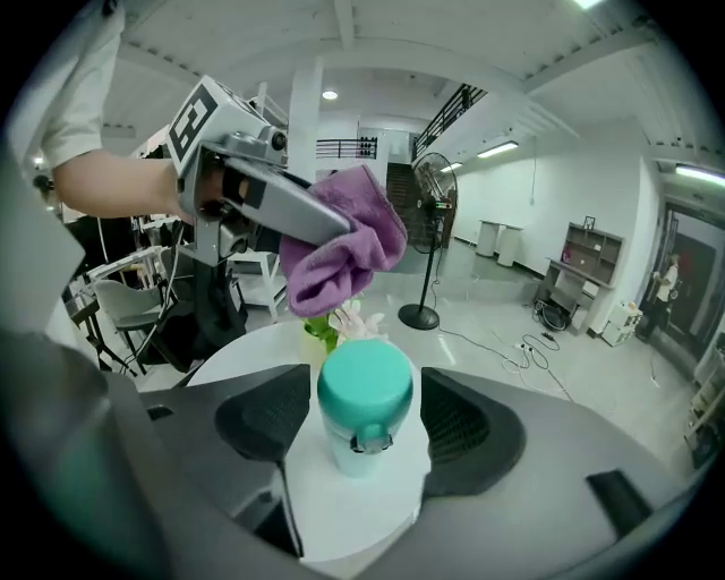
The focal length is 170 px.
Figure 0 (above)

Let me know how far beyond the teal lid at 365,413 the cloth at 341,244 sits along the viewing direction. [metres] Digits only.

0.034

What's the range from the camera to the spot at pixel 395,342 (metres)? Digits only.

1.365

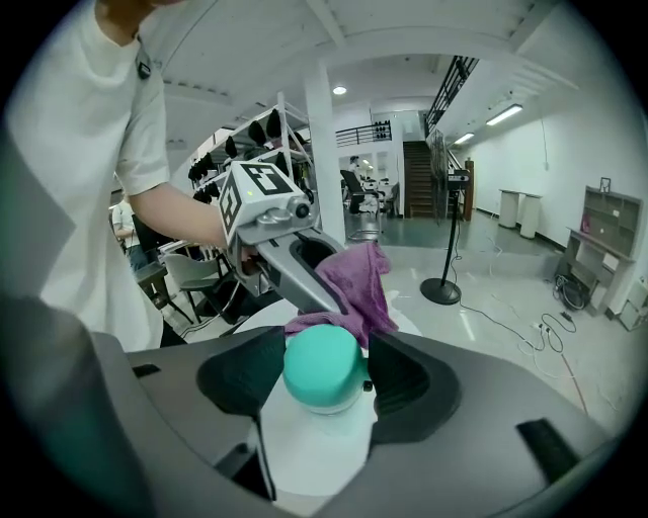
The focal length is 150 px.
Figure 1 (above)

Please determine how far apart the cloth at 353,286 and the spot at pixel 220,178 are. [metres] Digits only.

2.349

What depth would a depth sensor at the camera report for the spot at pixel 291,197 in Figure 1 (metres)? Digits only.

0.170

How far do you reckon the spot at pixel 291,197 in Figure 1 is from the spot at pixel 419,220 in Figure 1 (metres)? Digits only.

3.530

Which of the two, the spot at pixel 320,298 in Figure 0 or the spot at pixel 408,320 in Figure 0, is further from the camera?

spot at pixel 408,320 in Figure 0

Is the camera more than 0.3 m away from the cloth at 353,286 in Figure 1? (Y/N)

N

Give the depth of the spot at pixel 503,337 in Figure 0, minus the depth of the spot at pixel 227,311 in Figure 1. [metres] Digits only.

0.545

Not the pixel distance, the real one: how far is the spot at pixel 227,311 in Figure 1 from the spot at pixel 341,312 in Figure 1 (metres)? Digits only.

0.991

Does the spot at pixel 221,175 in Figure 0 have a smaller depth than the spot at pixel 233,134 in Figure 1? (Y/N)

Y

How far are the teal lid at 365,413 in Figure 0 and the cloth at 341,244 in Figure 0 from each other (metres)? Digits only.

0.096

